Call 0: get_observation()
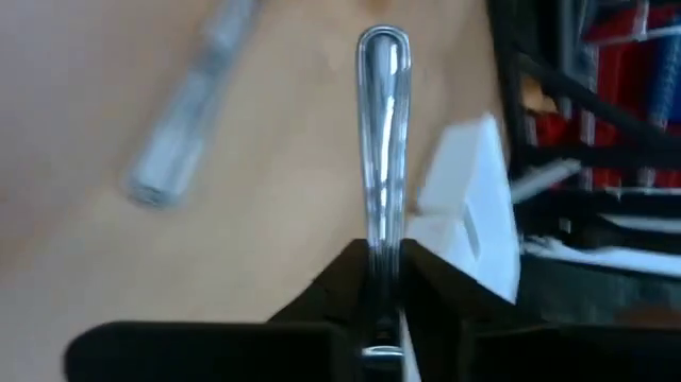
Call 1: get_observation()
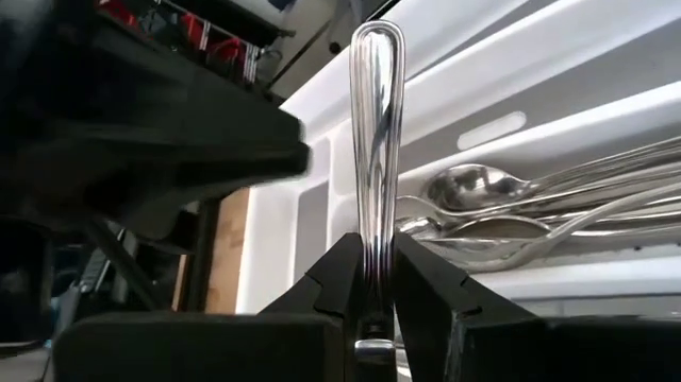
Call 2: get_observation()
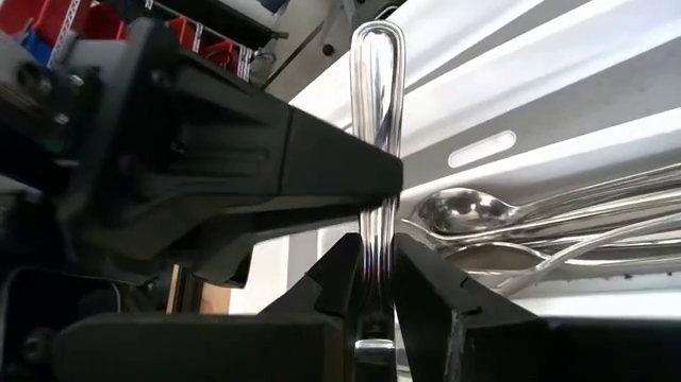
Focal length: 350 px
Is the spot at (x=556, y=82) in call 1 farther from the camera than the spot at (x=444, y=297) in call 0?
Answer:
Yep
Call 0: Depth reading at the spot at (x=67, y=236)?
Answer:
108 millimeters
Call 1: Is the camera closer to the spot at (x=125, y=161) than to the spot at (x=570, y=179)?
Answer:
Yep
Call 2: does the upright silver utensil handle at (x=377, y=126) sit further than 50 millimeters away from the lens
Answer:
Yep
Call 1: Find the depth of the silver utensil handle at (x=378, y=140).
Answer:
99 millimeters
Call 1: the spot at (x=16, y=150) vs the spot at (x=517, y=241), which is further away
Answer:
The spot at (x=517, y=241)
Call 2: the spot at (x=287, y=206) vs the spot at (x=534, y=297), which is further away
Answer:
The spot at (x=534, y=297)
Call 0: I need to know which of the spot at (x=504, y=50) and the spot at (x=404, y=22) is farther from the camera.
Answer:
The spot at (x=504, y=50)
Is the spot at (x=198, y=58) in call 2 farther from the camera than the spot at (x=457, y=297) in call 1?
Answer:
Yep
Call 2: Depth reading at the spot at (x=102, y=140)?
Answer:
77 millimeters
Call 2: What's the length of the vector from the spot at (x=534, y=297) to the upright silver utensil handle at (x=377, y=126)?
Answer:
99 millimeters
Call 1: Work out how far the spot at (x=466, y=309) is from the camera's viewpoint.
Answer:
62 millimeters
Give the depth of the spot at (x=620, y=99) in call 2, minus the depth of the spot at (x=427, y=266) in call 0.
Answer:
72 millimeters
